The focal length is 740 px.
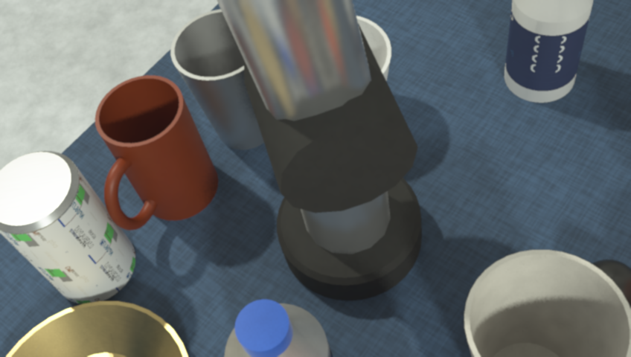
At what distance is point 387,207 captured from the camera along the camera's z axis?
529 millimetres

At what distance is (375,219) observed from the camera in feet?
1.688

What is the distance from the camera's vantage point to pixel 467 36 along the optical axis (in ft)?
2.238

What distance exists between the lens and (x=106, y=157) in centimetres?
66.2

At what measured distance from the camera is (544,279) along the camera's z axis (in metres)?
0.453

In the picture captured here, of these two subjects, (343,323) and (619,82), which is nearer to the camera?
(343,323)

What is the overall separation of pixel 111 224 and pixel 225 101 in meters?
0.127

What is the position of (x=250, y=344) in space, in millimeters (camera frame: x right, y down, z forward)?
(-35, 89, 399)

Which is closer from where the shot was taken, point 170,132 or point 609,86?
point 170,132

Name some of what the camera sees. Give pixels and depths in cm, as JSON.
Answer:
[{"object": "cup", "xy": [219, 94], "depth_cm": 57.0}, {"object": "mug", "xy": [158, 161], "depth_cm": 54.7}, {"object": "can", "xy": [63, 227], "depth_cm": 49.6}]

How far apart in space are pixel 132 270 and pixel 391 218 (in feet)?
0.685

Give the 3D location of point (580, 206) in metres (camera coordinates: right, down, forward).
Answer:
(0.203, 0.021, 0.571)

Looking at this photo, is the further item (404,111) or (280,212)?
(404,111)

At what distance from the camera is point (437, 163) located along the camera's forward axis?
0.610 meters

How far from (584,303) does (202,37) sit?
352 millimetres

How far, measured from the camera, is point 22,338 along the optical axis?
549mm

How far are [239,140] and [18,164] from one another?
0.185 meters

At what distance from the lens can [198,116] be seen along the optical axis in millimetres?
674
